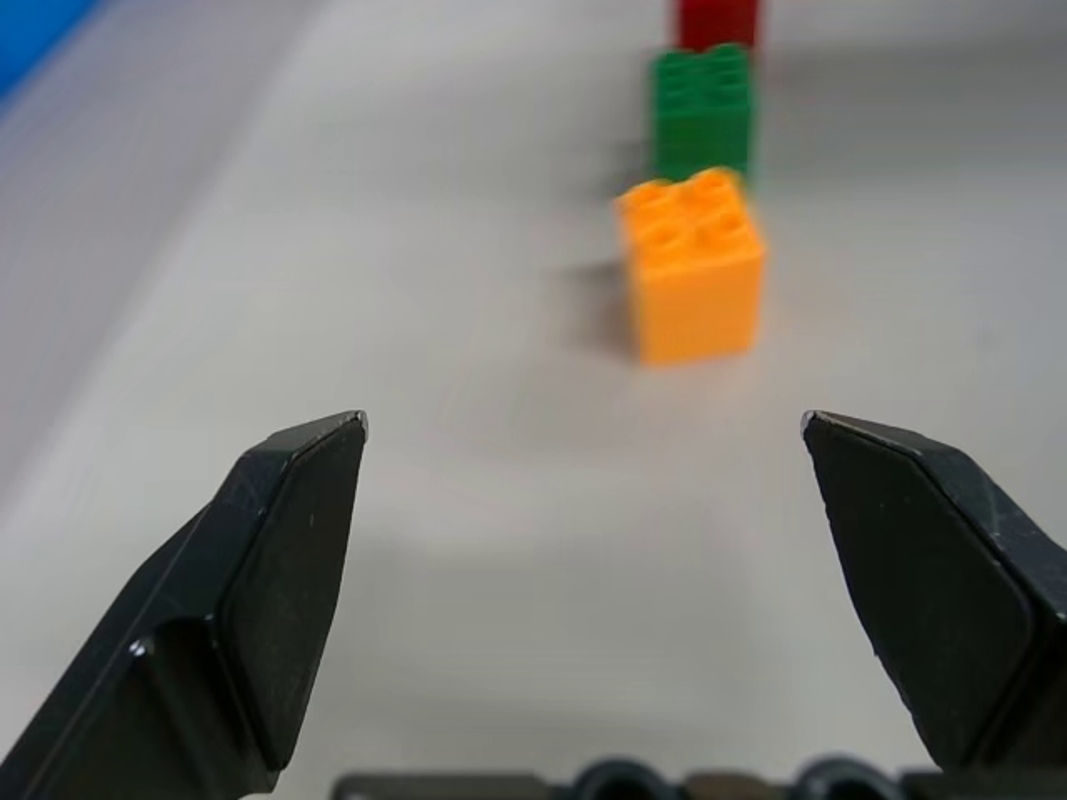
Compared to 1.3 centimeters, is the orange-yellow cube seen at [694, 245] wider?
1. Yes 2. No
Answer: 1. Yes
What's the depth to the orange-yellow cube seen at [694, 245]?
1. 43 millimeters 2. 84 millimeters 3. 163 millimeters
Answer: 3. 163 millimeters
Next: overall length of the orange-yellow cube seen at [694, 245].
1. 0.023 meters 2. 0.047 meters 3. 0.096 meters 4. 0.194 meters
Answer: 2. 0.047 meters
